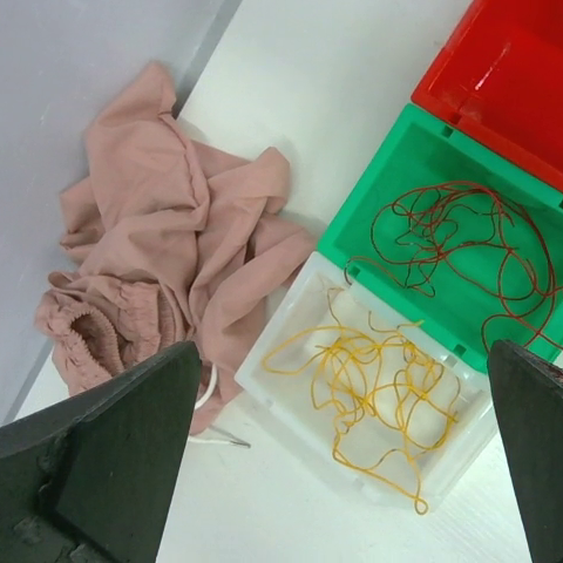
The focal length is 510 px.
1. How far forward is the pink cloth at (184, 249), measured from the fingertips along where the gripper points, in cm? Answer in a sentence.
The gripper's remaining advance to be level with the pink cloth at (184, 249) is 22.8 centimeters.
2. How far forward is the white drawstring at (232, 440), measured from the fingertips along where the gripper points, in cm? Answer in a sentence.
The gripper's remaining advance to be level with the white drawstring at (232, 440) is 11.1 centimeters.
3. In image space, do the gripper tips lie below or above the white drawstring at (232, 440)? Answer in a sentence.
The gripper tips appear above the white drawstring at (232, 440) in the shot.
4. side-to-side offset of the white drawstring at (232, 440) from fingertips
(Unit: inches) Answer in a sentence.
The sideways correction needed to align the end effector with the white drawstring at (232, 440) is 4.3 inches left.
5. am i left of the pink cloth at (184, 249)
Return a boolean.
false
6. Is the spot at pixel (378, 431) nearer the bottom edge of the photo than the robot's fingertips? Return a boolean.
True.
